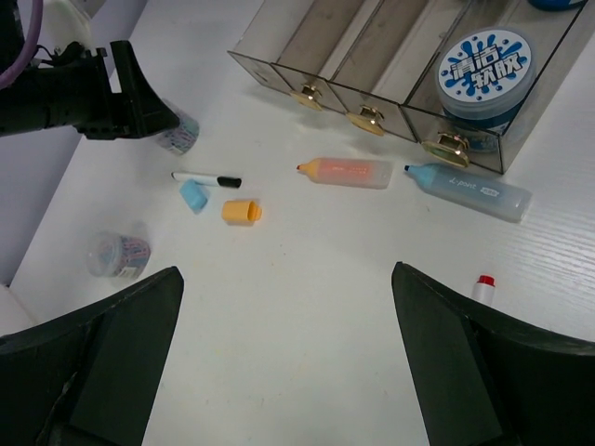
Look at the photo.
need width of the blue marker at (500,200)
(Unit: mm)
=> 25 mm.
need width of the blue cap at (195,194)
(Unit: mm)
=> 28 mm.
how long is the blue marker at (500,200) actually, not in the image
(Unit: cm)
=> 9.9 cm.
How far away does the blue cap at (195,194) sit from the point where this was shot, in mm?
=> 452 mm.
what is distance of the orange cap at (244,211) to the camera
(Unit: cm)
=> 40.3 cm.
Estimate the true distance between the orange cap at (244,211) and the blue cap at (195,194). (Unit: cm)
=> 8.7 cm.
